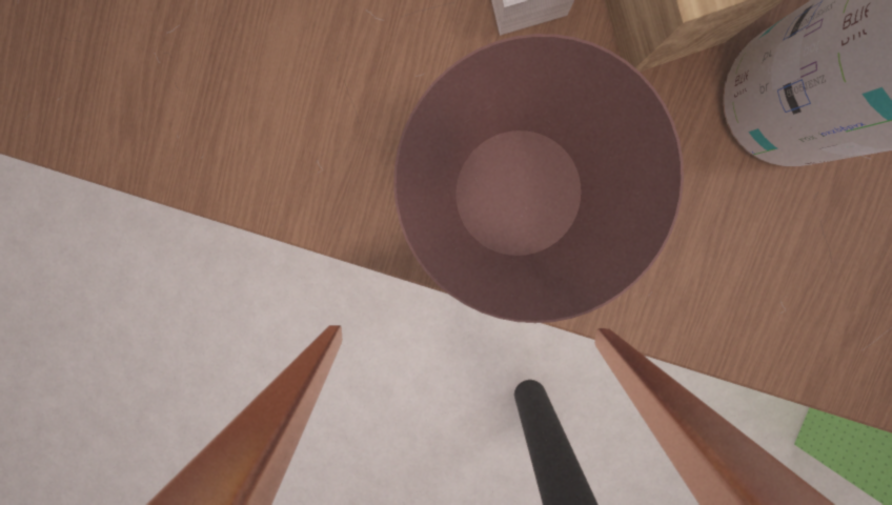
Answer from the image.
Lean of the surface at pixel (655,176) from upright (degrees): 22
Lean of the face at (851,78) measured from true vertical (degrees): 0
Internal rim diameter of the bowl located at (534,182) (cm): 12
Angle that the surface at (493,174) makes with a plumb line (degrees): 90
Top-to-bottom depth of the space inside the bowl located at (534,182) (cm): 5
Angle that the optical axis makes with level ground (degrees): 84
